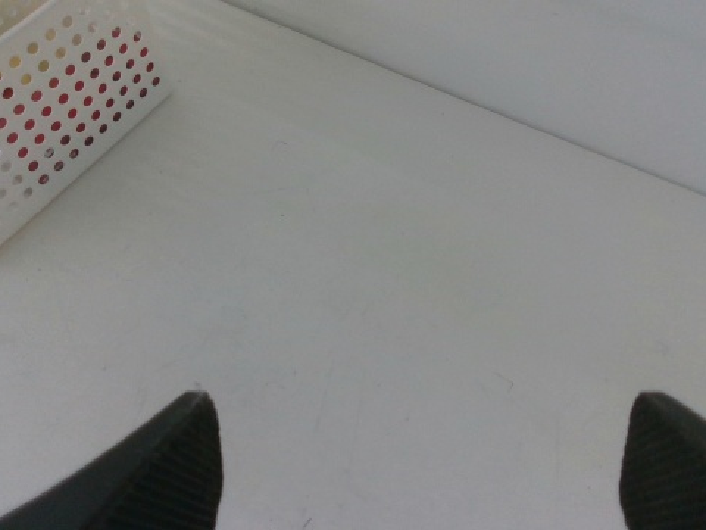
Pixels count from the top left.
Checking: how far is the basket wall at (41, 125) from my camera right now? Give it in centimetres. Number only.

48.7

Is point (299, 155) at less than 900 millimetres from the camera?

yes

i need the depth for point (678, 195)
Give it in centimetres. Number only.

49.6

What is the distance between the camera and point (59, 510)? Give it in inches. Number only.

3.1

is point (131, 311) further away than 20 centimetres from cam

yes

